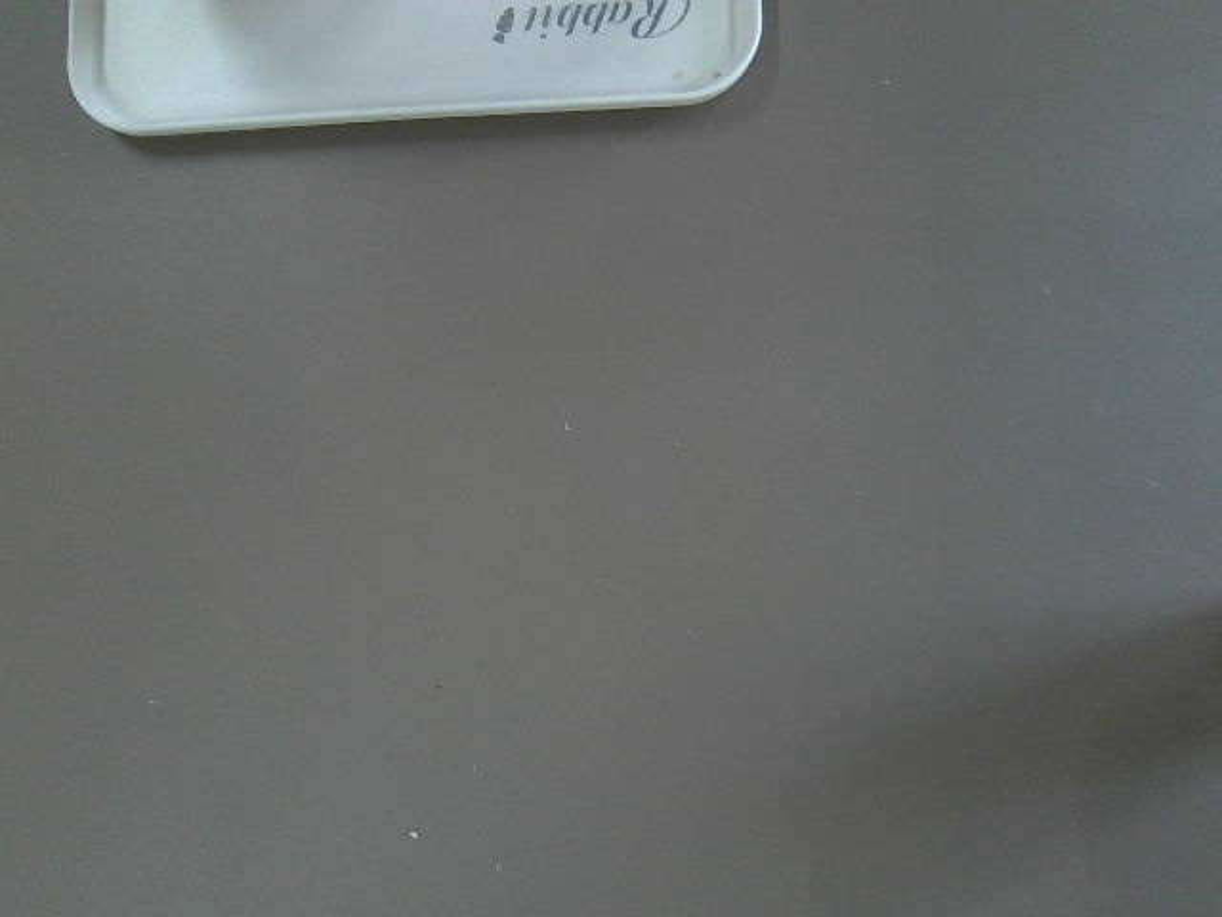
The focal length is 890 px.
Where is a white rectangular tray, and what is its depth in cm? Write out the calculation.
Position in the image: (155, 65)
Edges: (69, 66), (747, 66)
Size in pixels = 747 − 69 = 678 px
Real size ≈ 30.5 cm
Distance from the camera = focal length × real size / size in pixels = 890 × 30.5 / 678 = 40.0 cm
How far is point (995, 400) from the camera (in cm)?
37.1
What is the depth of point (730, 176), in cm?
38.5
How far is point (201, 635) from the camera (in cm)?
38.1
